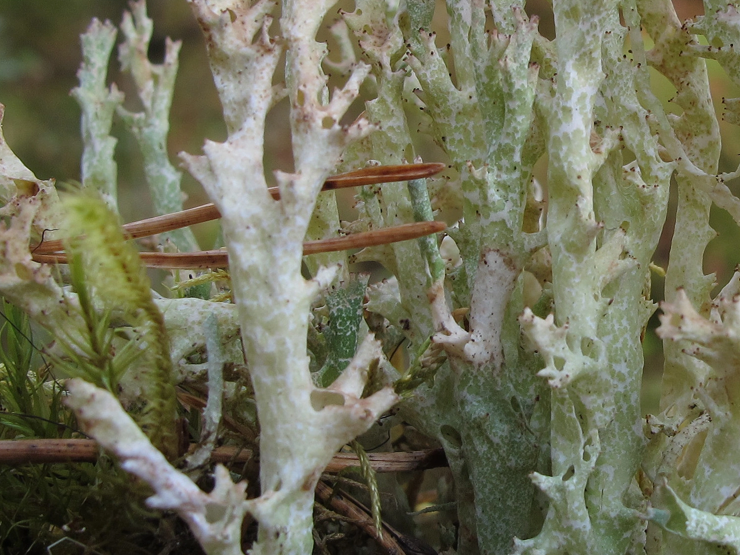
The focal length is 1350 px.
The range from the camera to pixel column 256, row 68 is 9.3cm.
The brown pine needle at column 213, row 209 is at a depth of 10.9cm.
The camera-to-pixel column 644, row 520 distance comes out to 9.8cm.
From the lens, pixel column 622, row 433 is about 9.8cm away.
